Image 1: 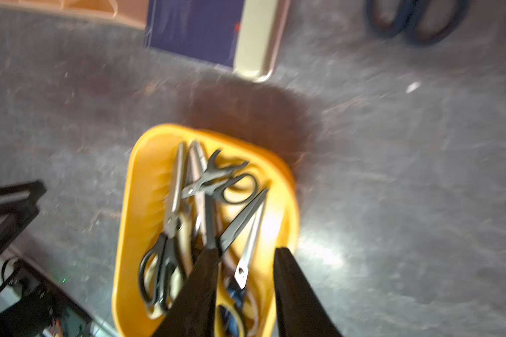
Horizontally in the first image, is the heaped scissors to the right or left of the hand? left
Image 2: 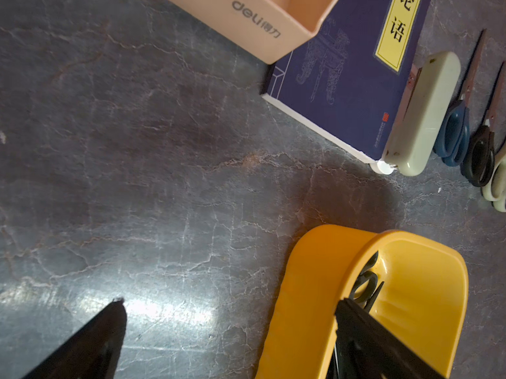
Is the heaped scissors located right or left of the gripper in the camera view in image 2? right
